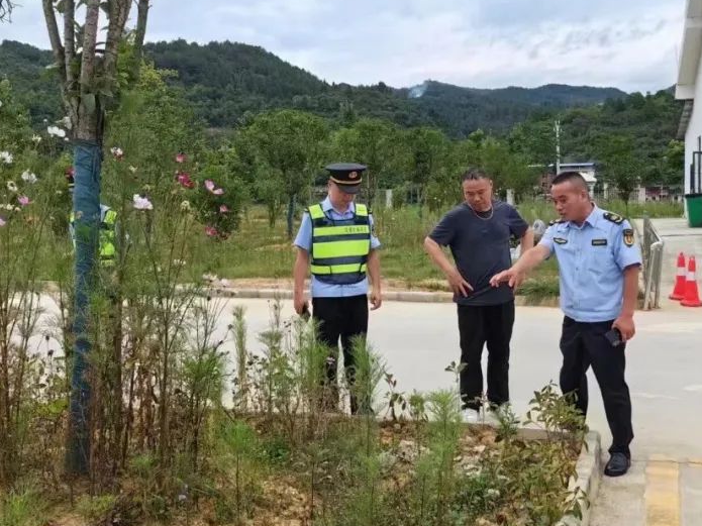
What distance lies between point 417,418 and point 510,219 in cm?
219

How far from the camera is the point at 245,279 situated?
14.1 meters

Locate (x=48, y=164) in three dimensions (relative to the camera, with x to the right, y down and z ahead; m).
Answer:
(-1.36, -0.45, 3.83)

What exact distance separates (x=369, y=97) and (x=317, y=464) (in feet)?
214

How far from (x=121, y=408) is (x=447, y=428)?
1427mm

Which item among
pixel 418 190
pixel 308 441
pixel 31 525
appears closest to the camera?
pixel 31 525

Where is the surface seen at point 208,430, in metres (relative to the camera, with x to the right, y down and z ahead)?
(-0.63, 0.75, 3.77)

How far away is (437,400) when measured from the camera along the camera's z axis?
10.2 ft

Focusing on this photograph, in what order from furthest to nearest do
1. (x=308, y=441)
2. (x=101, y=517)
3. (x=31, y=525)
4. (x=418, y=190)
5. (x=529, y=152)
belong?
(x=529, y=152)
(x=418, y=190)
(x=308, y=441)
(x=101, y=517)
(x=31, y=525)

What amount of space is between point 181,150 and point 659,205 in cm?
4357

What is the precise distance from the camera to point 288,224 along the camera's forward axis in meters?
21.1

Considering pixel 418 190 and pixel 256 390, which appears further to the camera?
pixel 418 190

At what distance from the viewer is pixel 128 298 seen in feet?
11.1

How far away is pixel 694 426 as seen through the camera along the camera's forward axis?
5.48 metres

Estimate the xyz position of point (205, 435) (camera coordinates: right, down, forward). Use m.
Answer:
(-0.64, 0.77, 3.76)

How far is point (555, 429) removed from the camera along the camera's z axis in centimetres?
454

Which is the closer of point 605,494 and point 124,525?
point 124,525

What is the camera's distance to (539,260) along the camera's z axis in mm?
4865

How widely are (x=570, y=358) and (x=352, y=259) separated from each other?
55.7 inches

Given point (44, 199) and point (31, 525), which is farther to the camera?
point (44, 199)

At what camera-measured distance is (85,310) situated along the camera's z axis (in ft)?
11.5

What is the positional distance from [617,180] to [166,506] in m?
49.4

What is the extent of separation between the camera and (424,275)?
44.4ft
